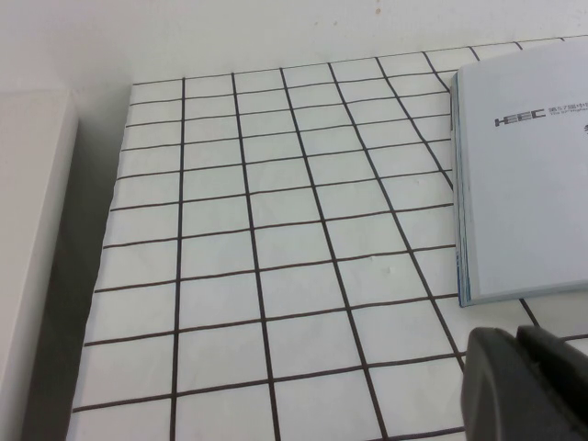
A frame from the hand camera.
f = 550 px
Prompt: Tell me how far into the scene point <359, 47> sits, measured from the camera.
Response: roughly 513 millimeters

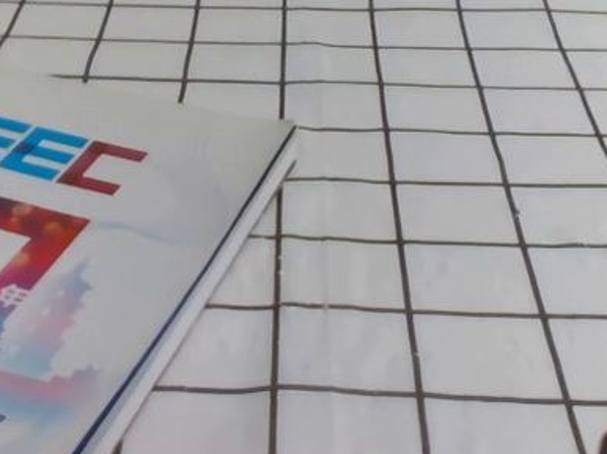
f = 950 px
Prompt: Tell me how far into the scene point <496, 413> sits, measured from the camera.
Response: roughly 306 millimeters

